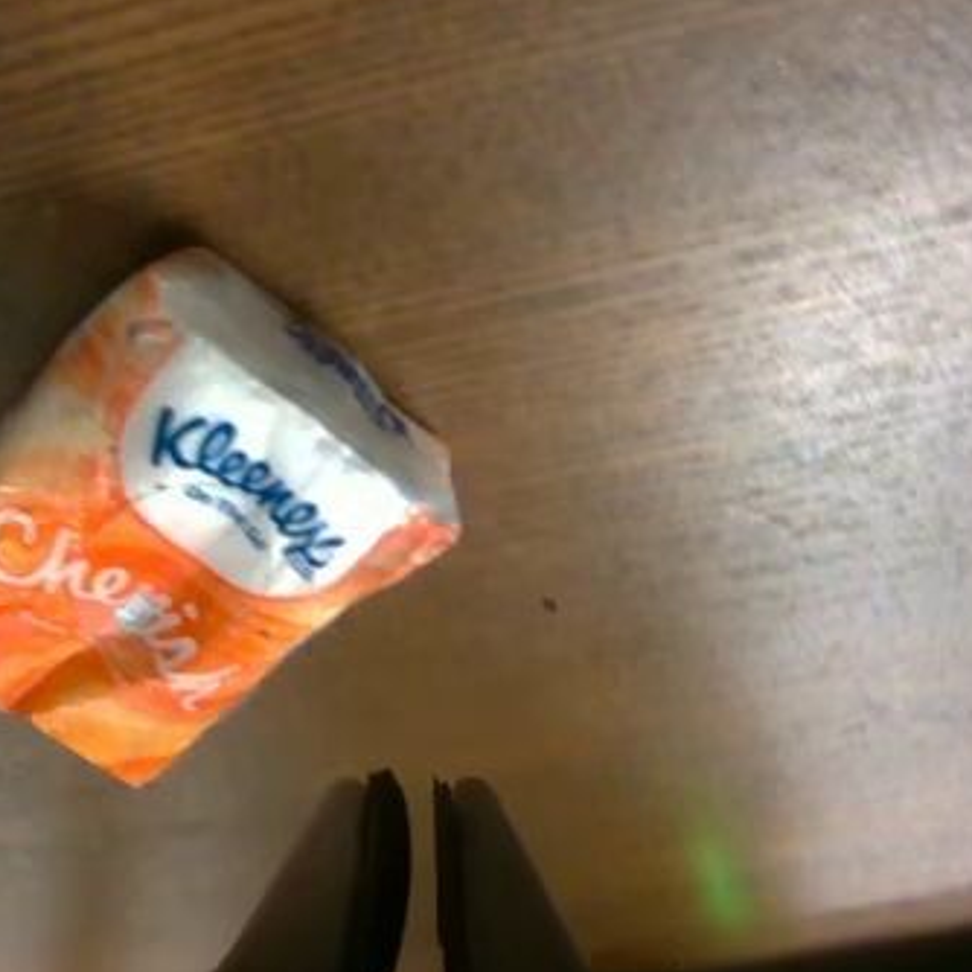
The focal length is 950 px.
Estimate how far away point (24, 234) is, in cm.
12.5
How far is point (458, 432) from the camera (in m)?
0.148
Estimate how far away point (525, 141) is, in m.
0.120
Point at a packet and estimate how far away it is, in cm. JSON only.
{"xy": [202, 493], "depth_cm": 11.9}
